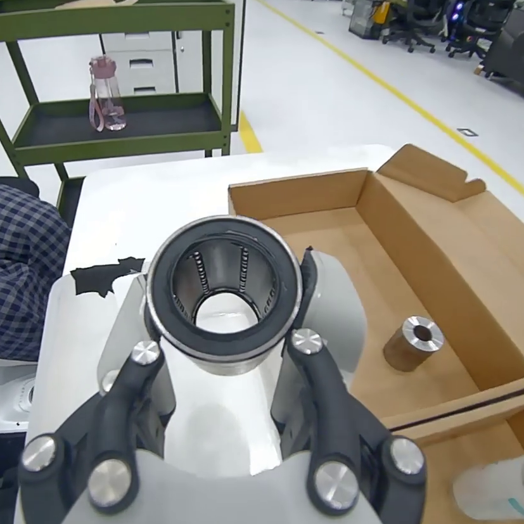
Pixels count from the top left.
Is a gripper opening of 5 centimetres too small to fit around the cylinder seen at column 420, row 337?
no
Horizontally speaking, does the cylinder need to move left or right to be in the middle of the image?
left
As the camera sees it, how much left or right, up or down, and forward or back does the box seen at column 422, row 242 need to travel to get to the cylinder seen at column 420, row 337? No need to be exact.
left: 4 centimetres, down: 10 centimetres, back: 6 centimetres
